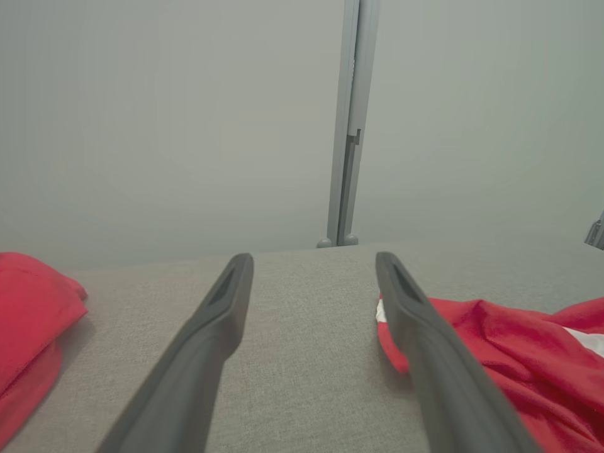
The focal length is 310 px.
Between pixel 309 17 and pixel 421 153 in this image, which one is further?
pixel 421 153

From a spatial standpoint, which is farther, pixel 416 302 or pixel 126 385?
pixel 126 385

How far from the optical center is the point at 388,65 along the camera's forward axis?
63.7cm

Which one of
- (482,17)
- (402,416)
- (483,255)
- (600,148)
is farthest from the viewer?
(600,148)

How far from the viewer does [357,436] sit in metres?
0.190

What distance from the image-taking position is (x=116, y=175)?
0.574 metres

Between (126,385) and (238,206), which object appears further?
(238,206)

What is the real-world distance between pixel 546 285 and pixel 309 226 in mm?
464

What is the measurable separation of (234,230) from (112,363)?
1.471ft

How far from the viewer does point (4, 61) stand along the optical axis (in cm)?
47.2

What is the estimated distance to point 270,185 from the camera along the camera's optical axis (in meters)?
0.657

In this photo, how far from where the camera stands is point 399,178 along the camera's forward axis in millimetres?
741

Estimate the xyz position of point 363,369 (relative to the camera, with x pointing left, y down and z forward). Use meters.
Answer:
(-0.049, 0.113, 0.234)

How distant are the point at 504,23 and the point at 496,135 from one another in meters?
0.242

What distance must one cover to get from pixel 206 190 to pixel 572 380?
1.972 ft

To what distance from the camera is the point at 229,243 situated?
680 millimetres

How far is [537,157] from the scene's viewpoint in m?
0.797

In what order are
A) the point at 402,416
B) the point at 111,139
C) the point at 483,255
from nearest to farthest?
1. the point at 402,416
2. the point at 483,255
3. the point at 111,139

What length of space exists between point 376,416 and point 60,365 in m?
0.232

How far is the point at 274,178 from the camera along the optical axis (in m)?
0.654

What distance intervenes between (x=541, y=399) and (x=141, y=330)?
298 millimetres

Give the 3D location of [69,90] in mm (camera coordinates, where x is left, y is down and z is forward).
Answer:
(373, -219, 510)

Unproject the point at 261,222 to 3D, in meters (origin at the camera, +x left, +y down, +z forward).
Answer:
(0.087, -0.008, 0.683)
